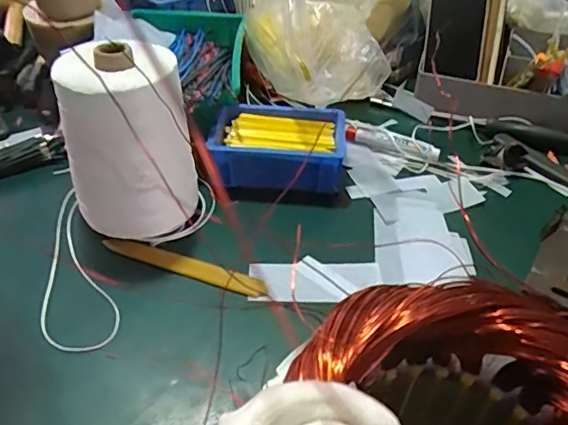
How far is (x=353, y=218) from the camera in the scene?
1.822 feet

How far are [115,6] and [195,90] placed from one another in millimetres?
254

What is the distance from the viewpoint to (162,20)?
745mm

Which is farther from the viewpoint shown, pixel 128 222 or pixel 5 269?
pixel 128 222

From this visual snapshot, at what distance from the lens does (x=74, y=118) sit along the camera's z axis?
43.6cm

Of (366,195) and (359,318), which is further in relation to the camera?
(366,195)

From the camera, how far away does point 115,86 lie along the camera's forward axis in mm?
408

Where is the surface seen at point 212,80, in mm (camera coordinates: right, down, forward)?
(-82, -151, 597)

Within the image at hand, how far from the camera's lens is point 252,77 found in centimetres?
75.2

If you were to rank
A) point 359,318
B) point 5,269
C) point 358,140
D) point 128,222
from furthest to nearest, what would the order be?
point 358,140
point 128,222
point 5,269
point 359,318

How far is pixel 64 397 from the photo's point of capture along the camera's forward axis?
1.276ft

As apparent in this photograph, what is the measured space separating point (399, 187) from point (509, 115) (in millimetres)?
208

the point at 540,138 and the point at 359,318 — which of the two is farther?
the point at 540,138

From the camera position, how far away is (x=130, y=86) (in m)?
0.410

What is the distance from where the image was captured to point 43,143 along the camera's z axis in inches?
23.38

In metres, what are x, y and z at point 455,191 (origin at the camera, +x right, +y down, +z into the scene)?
(0.192, -0.023, 0.581)

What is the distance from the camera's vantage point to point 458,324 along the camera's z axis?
21.4 centimetres

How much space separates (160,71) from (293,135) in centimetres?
19.6

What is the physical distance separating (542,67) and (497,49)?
0.220ft

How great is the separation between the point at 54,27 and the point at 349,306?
1.978 feet

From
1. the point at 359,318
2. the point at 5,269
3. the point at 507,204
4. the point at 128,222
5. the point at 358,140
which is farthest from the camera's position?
the point at 358,140

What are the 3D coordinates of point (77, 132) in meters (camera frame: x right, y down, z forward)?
(-0.177, -0.069, 0.447)

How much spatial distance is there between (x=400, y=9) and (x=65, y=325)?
608 millimetres
